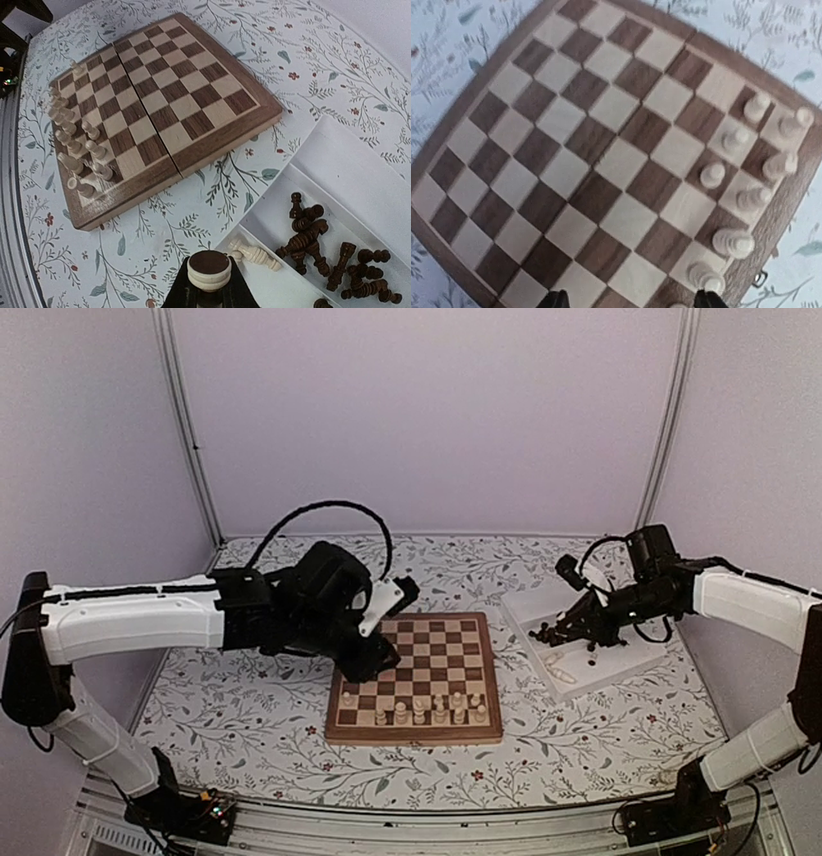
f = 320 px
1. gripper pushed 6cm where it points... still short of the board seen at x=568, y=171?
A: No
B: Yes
B
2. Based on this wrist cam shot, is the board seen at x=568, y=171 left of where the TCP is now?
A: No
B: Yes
B
